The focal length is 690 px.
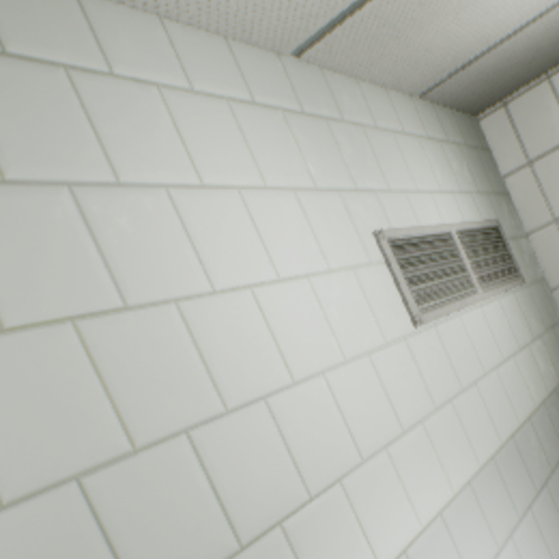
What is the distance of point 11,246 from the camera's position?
1.23 m

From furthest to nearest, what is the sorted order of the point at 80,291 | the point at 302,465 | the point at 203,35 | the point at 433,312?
1. the point at 433,312
2. the point at 203,35
3. the point at 302,465
4. the point at 80,291

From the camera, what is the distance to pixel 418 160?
9.37 feet

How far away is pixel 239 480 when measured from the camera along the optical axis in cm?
134

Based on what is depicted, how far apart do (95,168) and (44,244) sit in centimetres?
24

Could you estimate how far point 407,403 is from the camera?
1963 mm

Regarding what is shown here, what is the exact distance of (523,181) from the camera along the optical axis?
3.69 metres

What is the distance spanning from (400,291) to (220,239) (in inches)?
30.7

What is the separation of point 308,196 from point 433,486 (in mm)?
904

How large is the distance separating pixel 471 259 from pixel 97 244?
6.06 ft

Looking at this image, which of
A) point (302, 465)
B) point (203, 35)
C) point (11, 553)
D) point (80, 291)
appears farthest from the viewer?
point (203, 35)

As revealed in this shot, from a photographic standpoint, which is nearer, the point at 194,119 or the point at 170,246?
the point at 170,246

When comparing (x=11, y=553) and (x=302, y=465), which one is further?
(x=302, y=465)

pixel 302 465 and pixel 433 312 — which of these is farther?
pixel 433 312

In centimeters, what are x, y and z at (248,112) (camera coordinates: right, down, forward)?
(-6, -42, 200)

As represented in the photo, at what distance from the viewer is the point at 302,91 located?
230 cm

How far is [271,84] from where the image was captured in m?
2.17

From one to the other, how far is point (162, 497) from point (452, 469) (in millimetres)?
1100

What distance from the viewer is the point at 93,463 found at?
1135mm

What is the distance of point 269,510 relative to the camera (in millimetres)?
1363

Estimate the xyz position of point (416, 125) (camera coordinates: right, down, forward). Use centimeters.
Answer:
(59, -62, 300)

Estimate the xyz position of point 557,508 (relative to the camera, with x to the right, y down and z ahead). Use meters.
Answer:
(1.10, 0.90, 2.49)

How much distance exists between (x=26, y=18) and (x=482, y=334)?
1817mm
